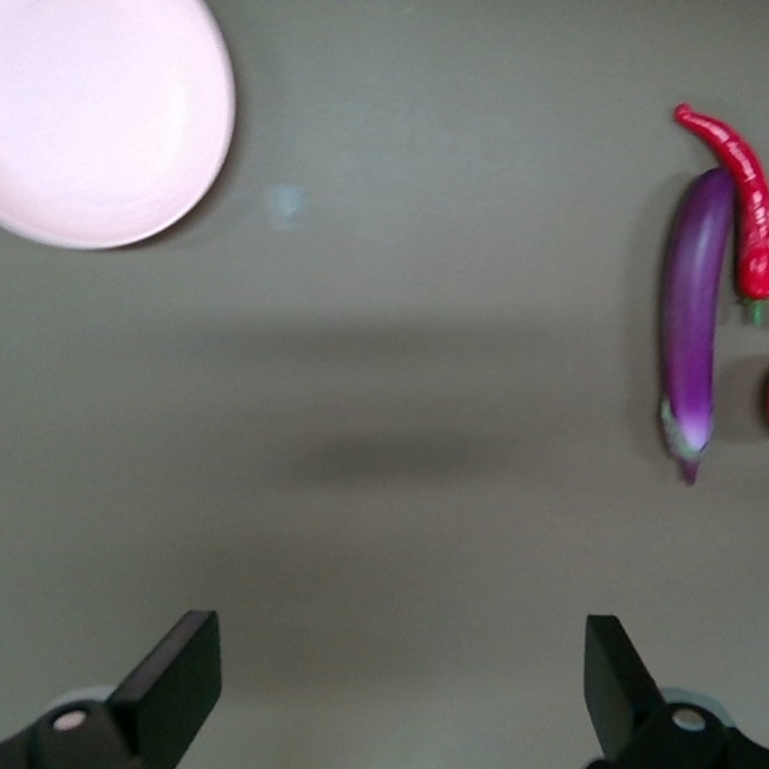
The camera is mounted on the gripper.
The gap between the jaw tips and the pink plate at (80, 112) is about 426 millimeters.
For a straight-on approach to the curved red chili, shift the end effector 247 millimeters right and 156 millimeters up.
The sideways correction needed to align the end effector with the eggplant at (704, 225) is 200 millimeters right.
The camera's distance to the eggplant comes out to 452 millimeters.
To line the gripper up with the eggplant in its own frame, it must move 158 millimeters up.
